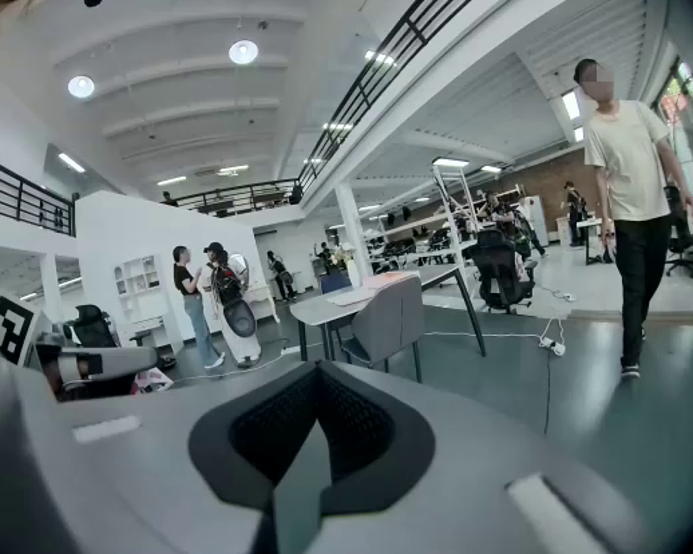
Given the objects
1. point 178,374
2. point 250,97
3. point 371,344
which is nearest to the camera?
point 371,344

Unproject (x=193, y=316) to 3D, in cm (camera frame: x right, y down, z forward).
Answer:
(-203.5, 56.5, 225.0)

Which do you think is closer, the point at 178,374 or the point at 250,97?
the point at 178,374

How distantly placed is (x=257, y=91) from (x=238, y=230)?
438.4 centimetres

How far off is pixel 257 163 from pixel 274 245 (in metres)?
4.70

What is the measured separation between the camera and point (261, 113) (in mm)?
5011

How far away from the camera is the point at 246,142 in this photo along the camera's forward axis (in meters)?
6.18

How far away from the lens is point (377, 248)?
384.3 centimetres

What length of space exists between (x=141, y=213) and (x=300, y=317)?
14.703ft

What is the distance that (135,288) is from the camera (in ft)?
9.01

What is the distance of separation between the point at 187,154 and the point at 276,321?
7206 mm

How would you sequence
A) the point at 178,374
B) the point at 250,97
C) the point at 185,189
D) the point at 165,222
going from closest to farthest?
1. the point at 178,374
2. the point at 165,222
3. the point at 250,97
4. the point at 185,189

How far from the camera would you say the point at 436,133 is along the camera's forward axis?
2.98 metres

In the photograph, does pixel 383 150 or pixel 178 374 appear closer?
pixel 178 374

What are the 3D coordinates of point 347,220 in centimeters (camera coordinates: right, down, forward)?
(2.6, -113.7, 396.0)

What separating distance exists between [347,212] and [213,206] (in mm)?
4013

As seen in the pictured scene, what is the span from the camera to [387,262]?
381.0 centimetres

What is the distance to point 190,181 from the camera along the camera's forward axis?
6.43 meters

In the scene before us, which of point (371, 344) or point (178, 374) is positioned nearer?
point (371, 344)

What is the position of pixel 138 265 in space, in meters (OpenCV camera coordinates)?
(-4.027, -0.162, 2.751)

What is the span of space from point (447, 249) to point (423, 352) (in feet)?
4.15

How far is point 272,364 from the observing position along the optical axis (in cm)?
206.6

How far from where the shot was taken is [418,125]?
2665 millimetres
